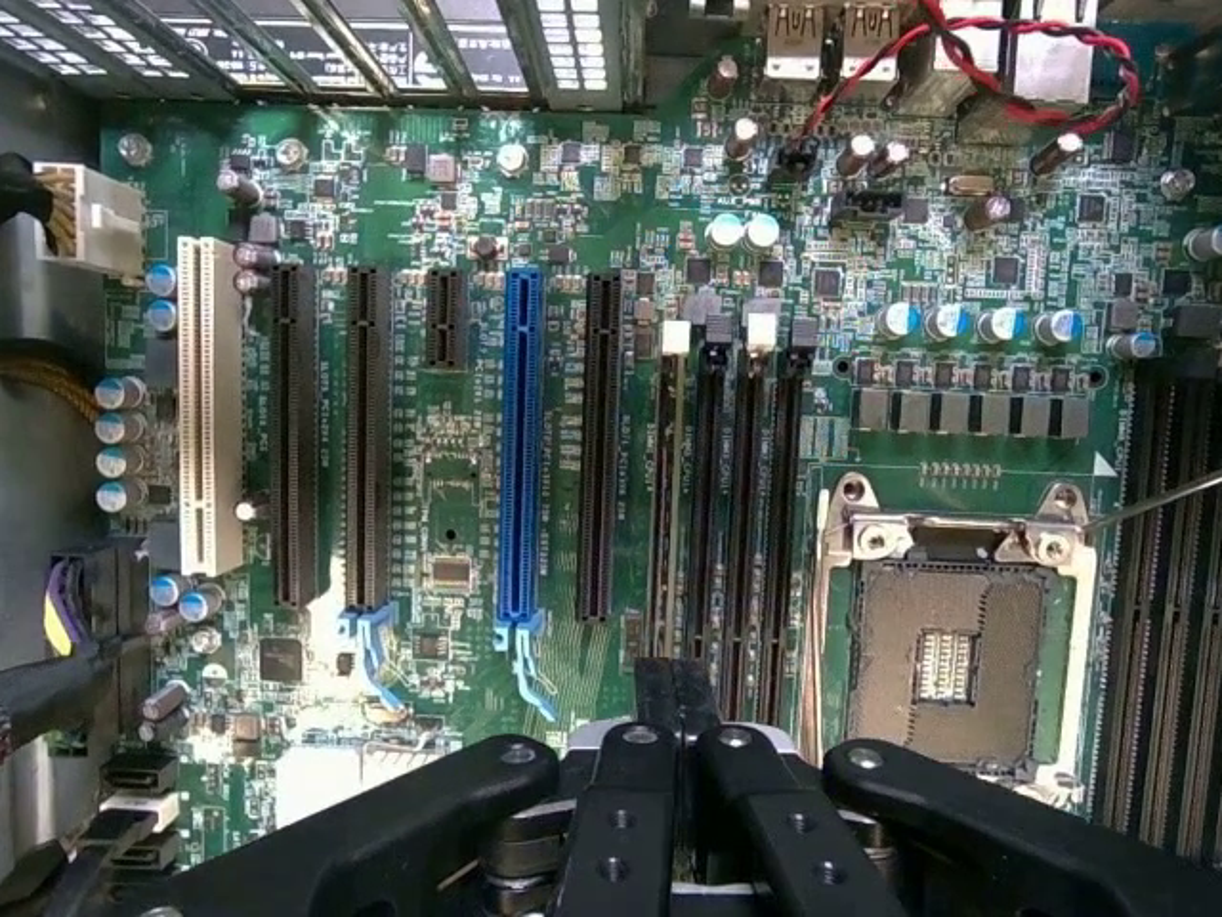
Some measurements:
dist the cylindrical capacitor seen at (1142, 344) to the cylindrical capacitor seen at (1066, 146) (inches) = 2.1
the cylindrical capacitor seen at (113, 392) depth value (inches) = 7.5
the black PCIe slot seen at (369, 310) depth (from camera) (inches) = 7.4
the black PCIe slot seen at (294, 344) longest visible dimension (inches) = 3.4
